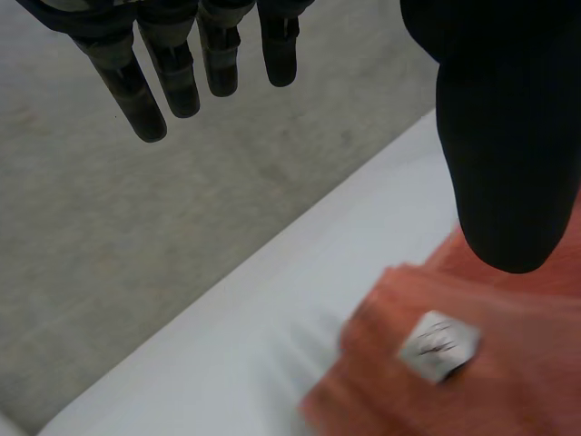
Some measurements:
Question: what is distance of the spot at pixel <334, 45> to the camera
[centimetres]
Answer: Looks like 73.3 cm.

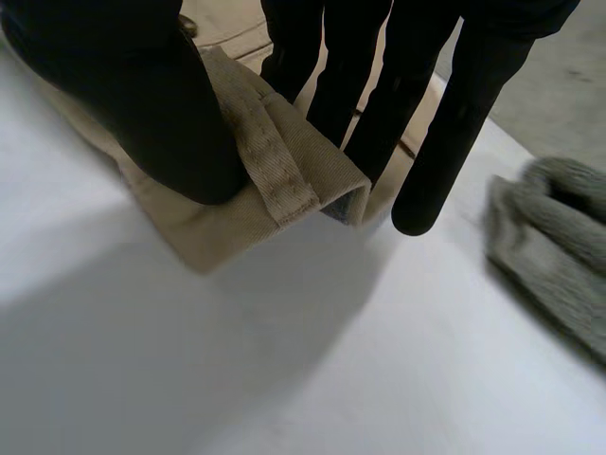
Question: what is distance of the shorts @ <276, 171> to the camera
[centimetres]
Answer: Looks like 9.8 cm.

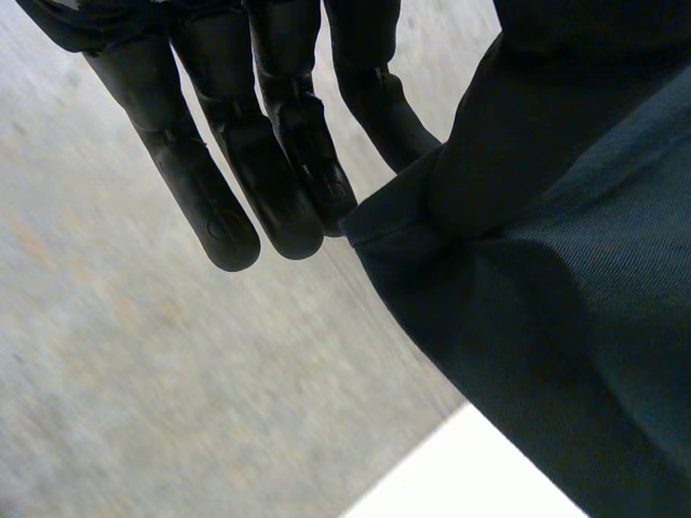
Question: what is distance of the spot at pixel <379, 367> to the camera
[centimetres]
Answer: Looks like 68.5 cm.

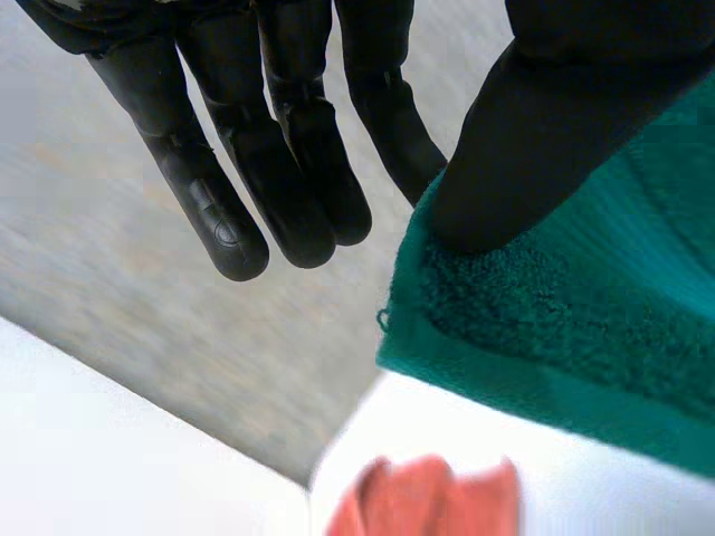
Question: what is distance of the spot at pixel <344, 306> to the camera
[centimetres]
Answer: Looks like 70.6 cm.

